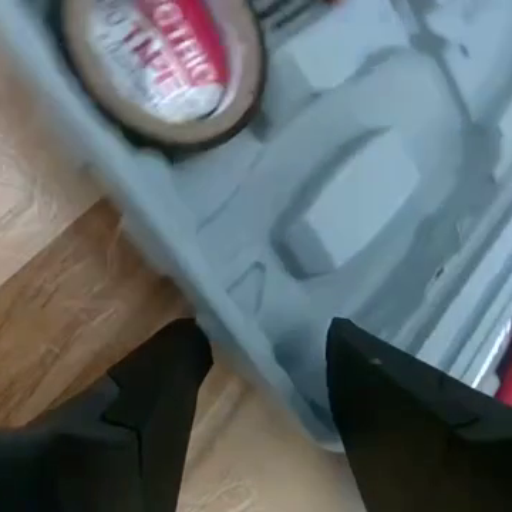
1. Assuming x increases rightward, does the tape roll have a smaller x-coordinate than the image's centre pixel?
yes
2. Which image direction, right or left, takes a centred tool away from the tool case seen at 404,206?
left
